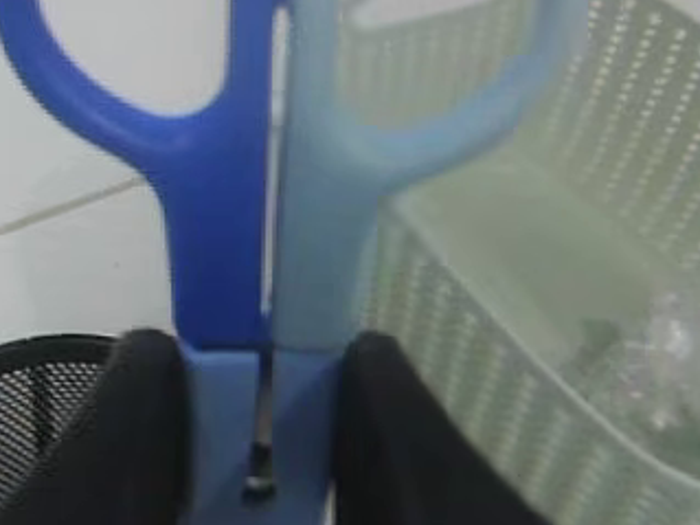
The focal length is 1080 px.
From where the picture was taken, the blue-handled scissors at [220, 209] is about 4.0 inches away.
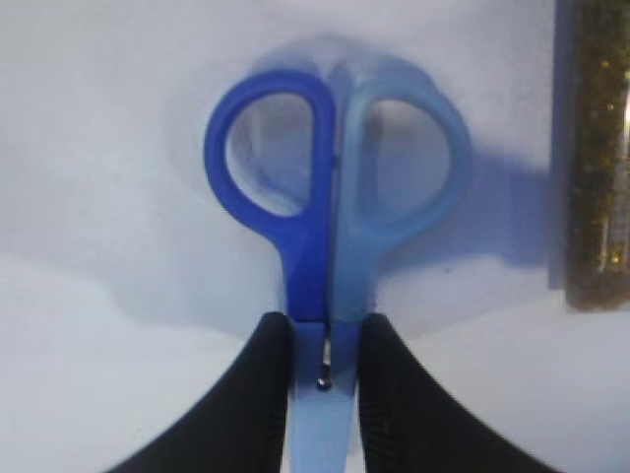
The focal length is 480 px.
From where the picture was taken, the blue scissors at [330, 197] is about 4.0 inches away.
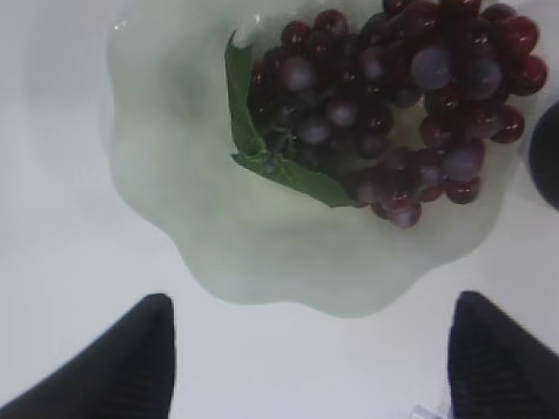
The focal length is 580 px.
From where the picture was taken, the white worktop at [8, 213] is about 13.6 inches away.
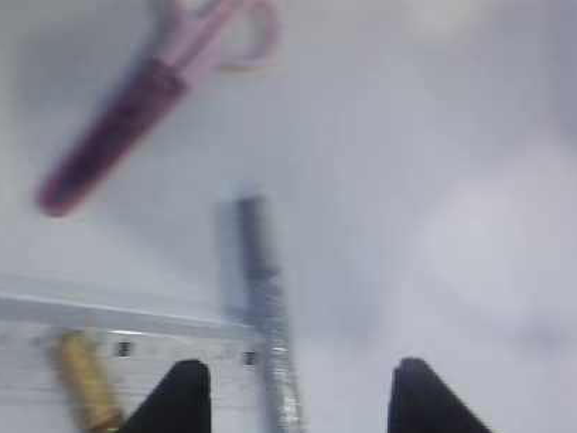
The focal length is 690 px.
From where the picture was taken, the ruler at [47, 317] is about 9.4 inches away.
